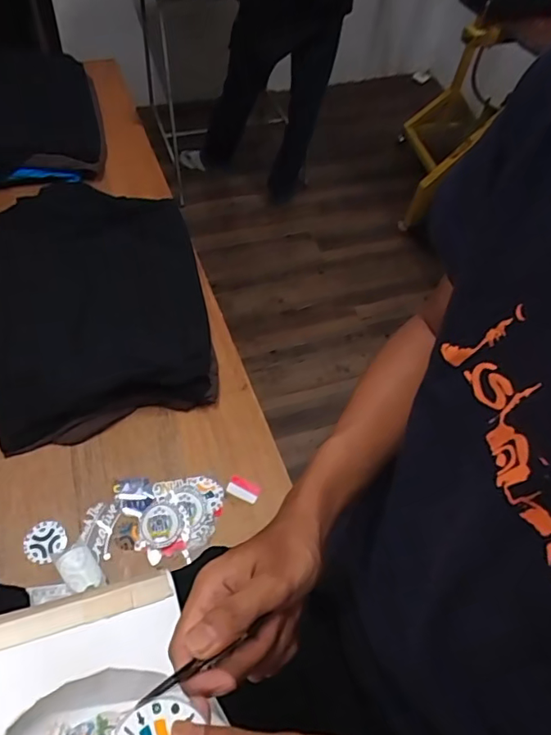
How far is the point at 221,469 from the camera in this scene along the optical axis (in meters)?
0.80

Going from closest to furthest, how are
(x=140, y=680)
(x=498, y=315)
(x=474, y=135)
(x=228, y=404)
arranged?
(x=498, y=315), (x=140, y=680), (x=228, y=404), (x=474, y=135)

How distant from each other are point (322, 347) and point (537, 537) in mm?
1685

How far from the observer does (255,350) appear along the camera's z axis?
1.92 m

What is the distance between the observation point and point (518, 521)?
1.045 feet

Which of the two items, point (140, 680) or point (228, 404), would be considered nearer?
point (140, 680)

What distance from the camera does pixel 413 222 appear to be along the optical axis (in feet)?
8.12

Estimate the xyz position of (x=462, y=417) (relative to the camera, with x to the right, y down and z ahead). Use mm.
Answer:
(123, 33, 361)

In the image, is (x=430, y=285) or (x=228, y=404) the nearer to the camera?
(x=228, y=404)

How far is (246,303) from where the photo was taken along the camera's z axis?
207.3 cm

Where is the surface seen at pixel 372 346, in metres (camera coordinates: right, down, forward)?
(0.358, -0.081, 2.008)

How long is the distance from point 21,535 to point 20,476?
3.29 inches

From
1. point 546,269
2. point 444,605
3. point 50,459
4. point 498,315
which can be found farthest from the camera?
point 50,459

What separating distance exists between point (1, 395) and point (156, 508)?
27.2cm

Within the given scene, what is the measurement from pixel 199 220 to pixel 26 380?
64.81 inches

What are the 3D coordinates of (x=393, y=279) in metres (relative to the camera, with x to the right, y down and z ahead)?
(0.490, -0.368, 2.253)

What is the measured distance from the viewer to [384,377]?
0.47m

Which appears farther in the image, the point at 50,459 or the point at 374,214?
the point at 374,214

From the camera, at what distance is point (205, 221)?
2.27 meters

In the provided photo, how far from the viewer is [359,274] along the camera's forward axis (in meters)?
2.27

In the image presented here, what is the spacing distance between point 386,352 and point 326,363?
145.2 centimetres

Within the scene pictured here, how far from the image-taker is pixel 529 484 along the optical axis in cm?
30.3

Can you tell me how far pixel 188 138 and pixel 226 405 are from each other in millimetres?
2047
